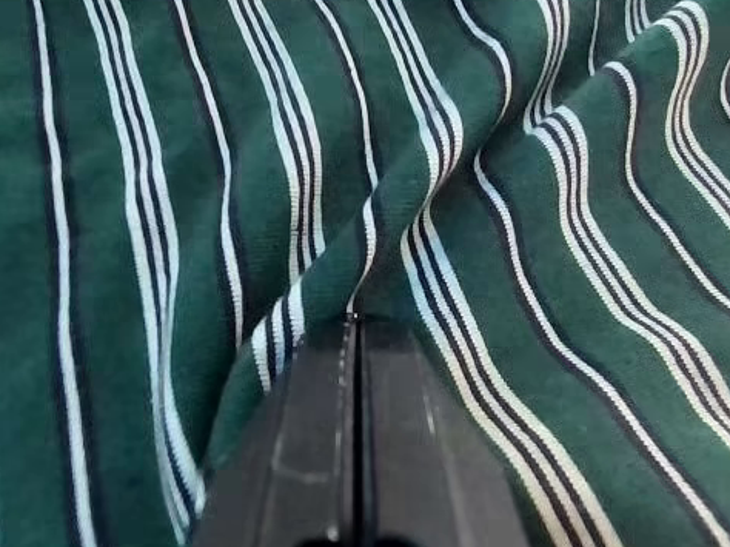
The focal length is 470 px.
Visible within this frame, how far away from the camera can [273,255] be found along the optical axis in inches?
3.74

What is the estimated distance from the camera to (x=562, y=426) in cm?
8.9

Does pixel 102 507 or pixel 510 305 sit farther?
pixel 510 305

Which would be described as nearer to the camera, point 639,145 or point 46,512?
point 46,512

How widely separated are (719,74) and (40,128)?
6.75 inches

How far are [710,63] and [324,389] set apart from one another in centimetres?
13.7

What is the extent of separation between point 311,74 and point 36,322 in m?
0.083

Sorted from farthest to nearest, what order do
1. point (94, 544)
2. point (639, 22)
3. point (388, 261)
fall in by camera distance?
point (639, 22) → point (388, 261) → point (94, 544)

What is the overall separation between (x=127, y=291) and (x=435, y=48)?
9.5cm

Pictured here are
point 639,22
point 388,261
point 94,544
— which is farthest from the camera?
point 639,22

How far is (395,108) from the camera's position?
118 mm

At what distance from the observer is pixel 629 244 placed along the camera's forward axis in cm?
11.2

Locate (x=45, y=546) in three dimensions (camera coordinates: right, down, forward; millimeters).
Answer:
(-54, 46, 72)

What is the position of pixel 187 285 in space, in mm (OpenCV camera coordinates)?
(-35, 2, 91)

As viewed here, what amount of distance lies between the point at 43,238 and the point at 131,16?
0.064 m

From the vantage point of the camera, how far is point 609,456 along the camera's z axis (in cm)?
8.4

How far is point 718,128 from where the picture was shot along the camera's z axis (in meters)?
0.131

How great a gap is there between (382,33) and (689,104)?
0.265ft

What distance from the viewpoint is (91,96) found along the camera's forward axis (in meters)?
0.113

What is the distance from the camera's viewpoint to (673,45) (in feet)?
0.424

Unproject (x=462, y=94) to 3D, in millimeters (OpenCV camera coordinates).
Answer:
(23, -42, 118)

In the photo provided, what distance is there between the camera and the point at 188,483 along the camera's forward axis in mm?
77

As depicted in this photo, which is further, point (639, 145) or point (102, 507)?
point (639, 145)
